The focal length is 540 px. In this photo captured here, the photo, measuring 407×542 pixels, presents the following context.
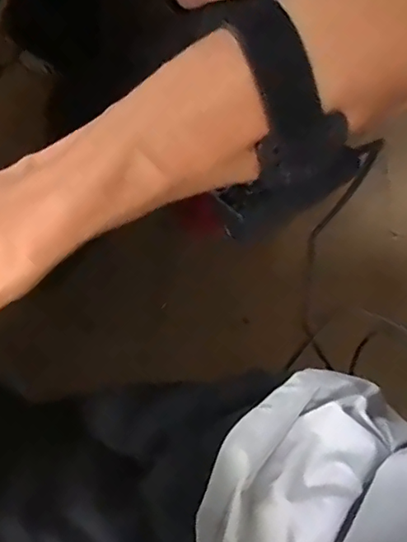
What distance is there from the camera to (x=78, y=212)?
0.21 m

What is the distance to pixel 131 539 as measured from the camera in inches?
17.45

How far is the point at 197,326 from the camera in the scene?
73.2cm

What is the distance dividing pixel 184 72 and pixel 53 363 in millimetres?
596

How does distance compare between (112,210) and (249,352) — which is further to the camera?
(249,352)

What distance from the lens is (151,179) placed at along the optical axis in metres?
0.21

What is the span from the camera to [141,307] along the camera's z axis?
73.3 cm

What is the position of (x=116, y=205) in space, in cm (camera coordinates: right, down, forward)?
(-3.6, -2.6, 21.2)

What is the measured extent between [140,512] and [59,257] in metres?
0.33

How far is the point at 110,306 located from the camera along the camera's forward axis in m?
0.73

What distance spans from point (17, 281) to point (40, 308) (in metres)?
0.53

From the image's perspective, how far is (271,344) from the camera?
720 mm

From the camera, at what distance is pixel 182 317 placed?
0.73 m

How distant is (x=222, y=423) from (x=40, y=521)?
0.18 m

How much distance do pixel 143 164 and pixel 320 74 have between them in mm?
74

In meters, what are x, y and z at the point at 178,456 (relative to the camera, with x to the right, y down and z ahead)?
(-0.026, 0.166, 0.489)

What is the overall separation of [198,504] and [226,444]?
0.06m

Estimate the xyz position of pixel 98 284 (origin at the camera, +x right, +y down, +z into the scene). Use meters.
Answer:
(-0.147, 0.020, 0.723)

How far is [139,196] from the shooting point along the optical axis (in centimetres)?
21.4
